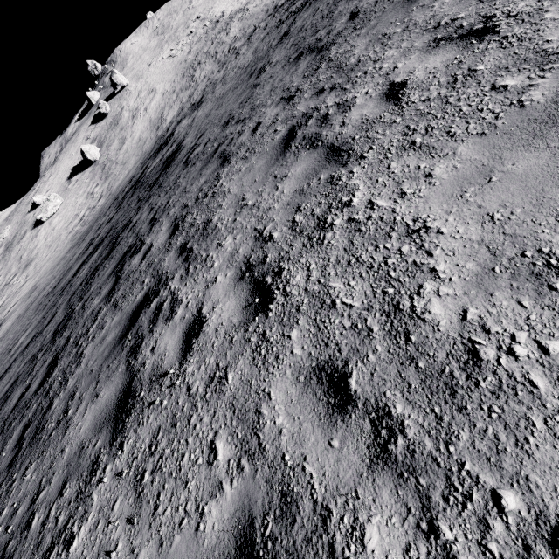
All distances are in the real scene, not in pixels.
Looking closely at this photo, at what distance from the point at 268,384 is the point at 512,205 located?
2.18 metres

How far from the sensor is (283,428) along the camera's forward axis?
6.40 feet

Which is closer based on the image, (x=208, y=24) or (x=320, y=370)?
(x=320, y=370)

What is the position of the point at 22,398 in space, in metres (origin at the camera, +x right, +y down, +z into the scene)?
(-5.58, 2.59, 6.07)

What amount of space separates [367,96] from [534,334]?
13.3 feet

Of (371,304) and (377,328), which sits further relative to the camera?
(371,304)

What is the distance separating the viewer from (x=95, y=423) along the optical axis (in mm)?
3434

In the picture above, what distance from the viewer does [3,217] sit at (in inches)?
1868

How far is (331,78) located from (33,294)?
23.6m

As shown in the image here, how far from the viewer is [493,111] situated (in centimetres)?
252

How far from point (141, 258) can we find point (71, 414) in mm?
3645

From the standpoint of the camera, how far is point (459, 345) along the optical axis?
161 cm

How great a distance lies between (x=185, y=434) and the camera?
2.46m

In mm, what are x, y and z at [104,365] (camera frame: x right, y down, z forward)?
(-2687, 1320, 4289)

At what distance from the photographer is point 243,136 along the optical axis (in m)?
7.34

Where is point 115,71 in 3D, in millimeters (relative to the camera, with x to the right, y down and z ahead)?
(-26184, -33306, 44688)

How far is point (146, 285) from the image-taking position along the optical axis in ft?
17.3

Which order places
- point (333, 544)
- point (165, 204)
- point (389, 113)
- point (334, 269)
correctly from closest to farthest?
point (333, 544), point (334, 269), point (389, 113), point (165, 204)

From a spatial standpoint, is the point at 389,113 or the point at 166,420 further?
the point at 389,113

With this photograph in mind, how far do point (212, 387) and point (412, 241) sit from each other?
2.16 meters

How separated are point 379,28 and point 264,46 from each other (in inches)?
561

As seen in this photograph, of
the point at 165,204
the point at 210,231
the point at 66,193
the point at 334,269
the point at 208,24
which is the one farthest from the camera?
the point at 208,24

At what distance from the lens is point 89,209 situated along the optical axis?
30.2m
